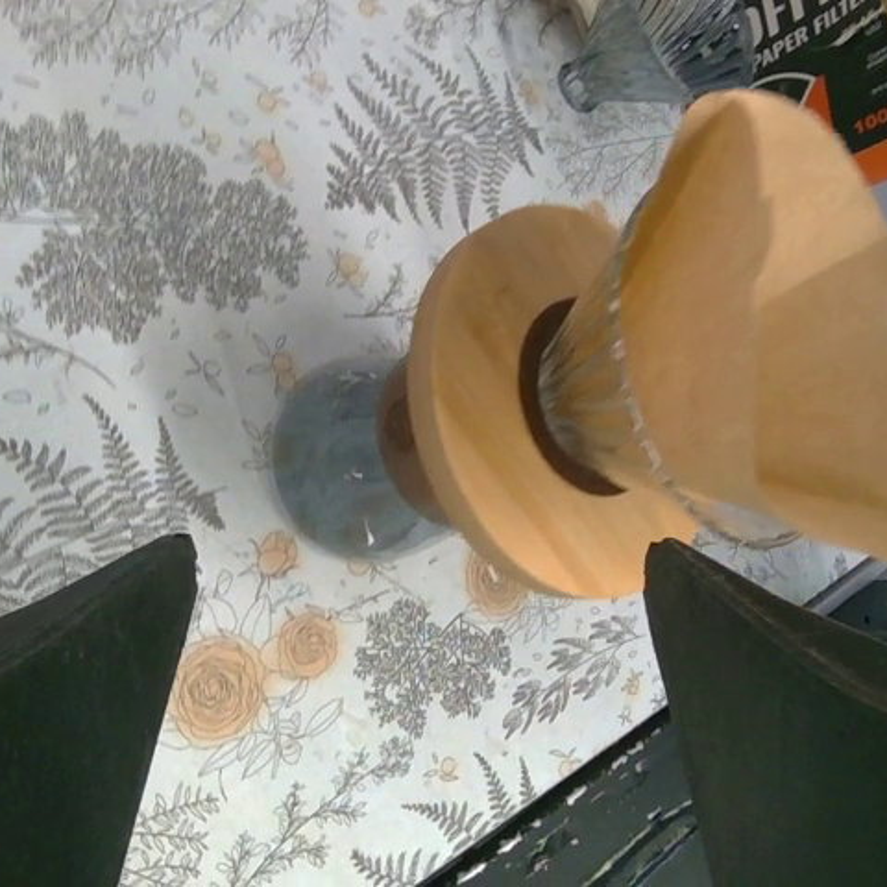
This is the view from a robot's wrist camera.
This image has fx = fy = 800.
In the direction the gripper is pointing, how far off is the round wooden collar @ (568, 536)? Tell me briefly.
The gripper's remaining advance to be level with the round wooden collar @ (568, 536) is 4.4 centimeters.
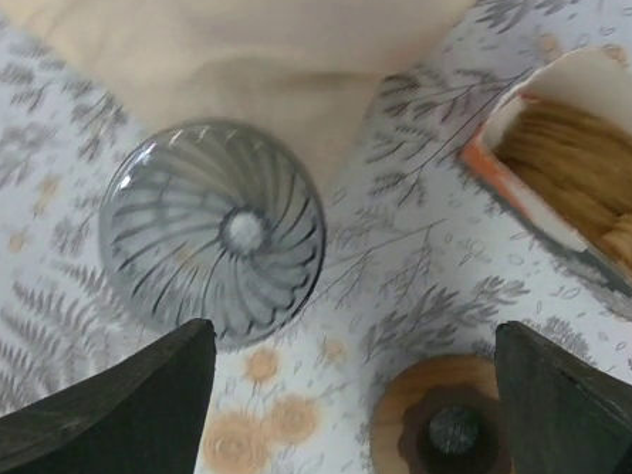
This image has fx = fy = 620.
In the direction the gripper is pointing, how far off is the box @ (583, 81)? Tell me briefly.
The gripper's remaining advance to be level with the box @ (583, 81) is 13.5 centimeters.
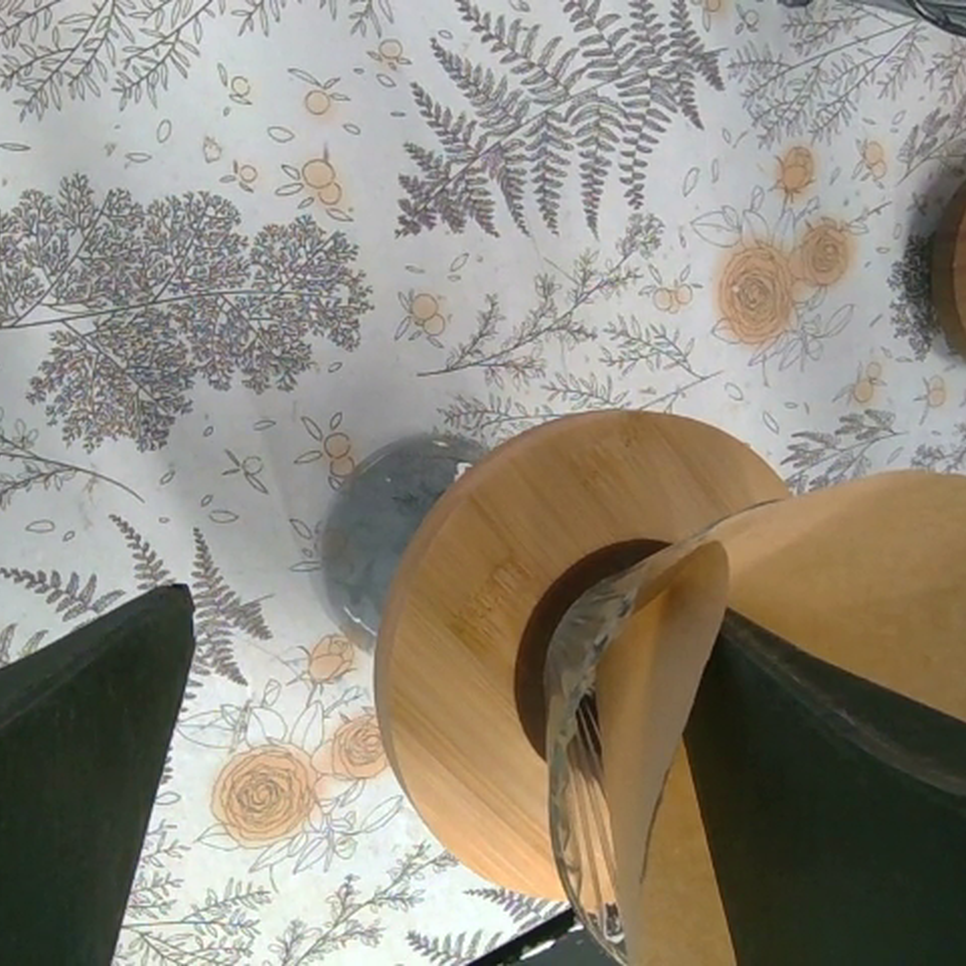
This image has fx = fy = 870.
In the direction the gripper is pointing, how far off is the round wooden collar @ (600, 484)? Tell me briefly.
The gripper's remaining advance to be level with the round wooden collar @ (600, 484) is 4.6 centimeters.
